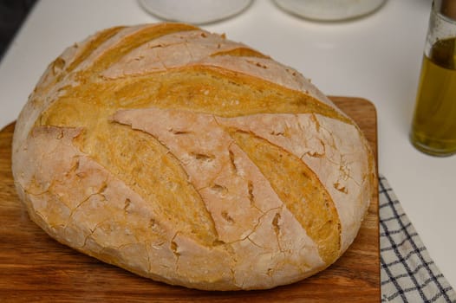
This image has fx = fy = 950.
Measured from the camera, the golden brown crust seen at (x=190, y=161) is 0.70 m away.
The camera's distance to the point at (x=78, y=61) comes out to 0.80 m.
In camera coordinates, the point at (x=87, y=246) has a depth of 0.73 m.
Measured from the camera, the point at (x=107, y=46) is 0.79 m away.
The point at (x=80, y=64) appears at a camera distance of 0.78 m.
